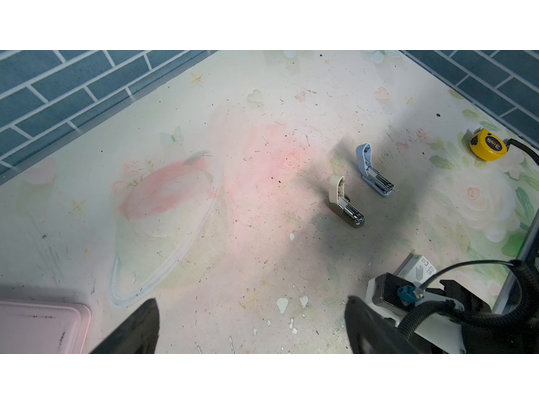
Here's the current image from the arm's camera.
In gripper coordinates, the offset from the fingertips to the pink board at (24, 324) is 29.7cm to the left, 18.1cm down and 10.7cm forward.
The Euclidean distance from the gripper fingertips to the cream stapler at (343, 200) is 32.0cm.
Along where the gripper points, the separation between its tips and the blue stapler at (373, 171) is 29.7cm.
